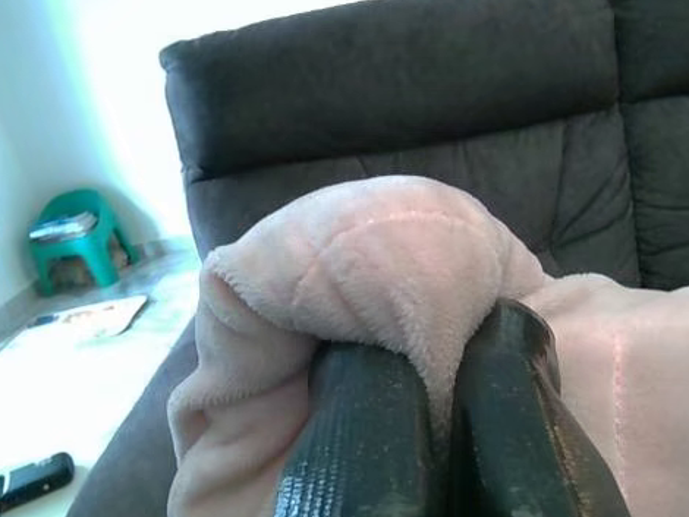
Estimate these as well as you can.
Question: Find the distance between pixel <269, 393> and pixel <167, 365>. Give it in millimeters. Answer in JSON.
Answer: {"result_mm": 706}

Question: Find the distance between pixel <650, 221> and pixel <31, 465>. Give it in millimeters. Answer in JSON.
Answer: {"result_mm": 1066}

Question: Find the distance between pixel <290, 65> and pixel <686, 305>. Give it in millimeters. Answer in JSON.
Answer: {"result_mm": 821}

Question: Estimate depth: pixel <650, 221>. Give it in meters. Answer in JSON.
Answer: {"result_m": 0.891}

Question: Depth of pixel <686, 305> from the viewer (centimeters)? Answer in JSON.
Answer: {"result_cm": 11.6}

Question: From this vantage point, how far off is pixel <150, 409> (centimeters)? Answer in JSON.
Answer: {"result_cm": 65.5}

